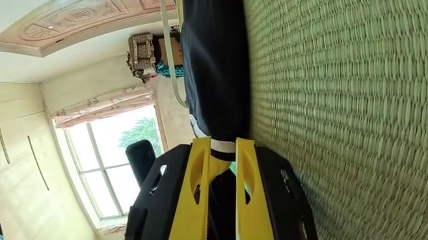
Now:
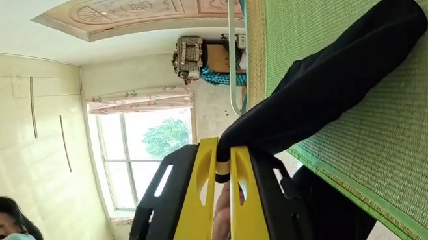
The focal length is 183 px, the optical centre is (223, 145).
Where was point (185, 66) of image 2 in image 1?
[138, 65]
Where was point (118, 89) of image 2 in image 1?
[80, 99]
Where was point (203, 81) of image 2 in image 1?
[161, 76]
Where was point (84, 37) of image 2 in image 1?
[37, 54]
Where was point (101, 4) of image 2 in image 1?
[45, 20]
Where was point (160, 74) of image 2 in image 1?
[121, 76]
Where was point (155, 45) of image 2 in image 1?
[110, 48]
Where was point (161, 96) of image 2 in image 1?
[123, 98]
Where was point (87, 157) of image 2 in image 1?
[62, 173]
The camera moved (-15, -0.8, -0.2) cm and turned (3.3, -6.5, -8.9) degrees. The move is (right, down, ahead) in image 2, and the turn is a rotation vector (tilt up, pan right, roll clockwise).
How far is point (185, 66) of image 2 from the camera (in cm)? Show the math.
Same point in image 1: (138, 65)
Lens distortion: too large to triangulate
Depth by eye ≈ 195.7 cm
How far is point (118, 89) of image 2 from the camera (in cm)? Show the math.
Same point in image 1: (80, 99)
Lens distortion: too large to triangulate
Depth by eye ≈ 272.5 cm
